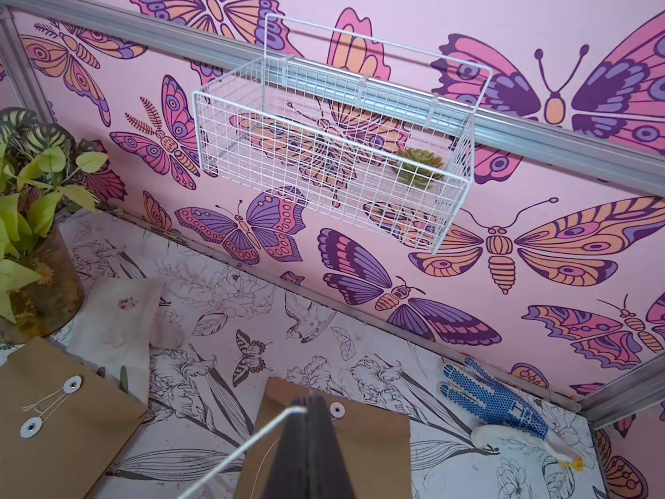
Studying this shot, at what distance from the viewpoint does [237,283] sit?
0.63 m

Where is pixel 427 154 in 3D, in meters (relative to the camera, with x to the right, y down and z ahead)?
(0.125, -0.119, 0.425)

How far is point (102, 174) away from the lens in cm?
66.6

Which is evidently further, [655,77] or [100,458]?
[100,458]

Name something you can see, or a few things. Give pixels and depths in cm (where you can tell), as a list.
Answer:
- white string (225, 462)
- blue glove (494, 398): 56.8 cm

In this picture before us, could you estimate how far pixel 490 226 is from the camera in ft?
1.58

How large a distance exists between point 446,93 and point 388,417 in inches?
17.76

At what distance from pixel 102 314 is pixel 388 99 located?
0.57 m

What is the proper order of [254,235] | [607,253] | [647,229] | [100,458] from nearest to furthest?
[100,458] < [647,229] < [607,253] < [254,235]

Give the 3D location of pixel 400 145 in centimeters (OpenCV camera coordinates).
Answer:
(9.5, -13.7, 44.5)

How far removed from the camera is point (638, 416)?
22.31 inches

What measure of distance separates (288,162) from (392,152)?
6.76 inches

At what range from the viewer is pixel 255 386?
1.674 feet

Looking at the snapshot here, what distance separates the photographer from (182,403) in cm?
47.0

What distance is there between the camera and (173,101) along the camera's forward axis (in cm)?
50.5

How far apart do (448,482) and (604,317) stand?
33.4cm

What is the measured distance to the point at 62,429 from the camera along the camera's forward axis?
398 millimetres

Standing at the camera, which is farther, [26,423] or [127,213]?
[127,213]
